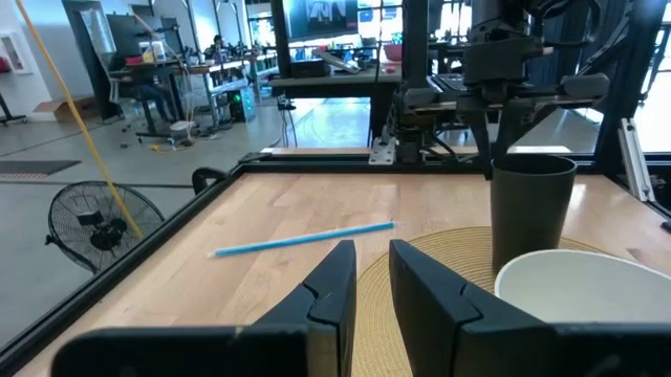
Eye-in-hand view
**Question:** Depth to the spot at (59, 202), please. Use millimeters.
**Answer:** Roughly 1550 millimeters.

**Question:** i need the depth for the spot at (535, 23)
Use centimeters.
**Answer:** Roughly 33.2 centimeters.

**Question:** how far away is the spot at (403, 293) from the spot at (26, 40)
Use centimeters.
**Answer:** Roughly 663.9 centimeters.

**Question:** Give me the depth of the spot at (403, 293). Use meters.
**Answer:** Roughly 0.088 meters.

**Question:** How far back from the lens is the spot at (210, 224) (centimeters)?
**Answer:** Roughly 55.8 centimeters.

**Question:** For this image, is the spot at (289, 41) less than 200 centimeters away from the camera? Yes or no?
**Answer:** Yes.

